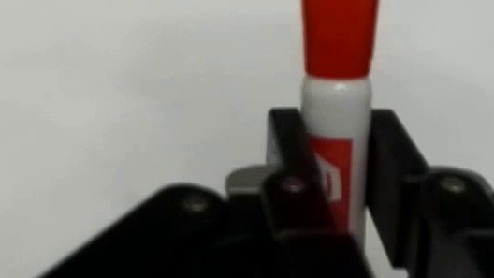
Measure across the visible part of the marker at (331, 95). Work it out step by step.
Physical size: about 1.5 cm
Edges: (302, 93), (370, 98)
Size in pixels = sqrt((370 - 302)^2 + (98 - 93)^2) = 68 px
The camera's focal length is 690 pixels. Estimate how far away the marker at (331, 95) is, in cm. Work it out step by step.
Depth = focal length * physical size / size in pixels = 690 * 1.5 / 68 = 15.2 cm
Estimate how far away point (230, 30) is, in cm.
40.7
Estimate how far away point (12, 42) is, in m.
0.433
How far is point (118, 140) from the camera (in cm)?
40.2
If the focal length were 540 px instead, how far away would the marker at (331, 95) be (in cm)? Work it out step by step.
Depth = focal length * physical size / size in pixels = 540 * 1.5 / 68 = 11.9 cm
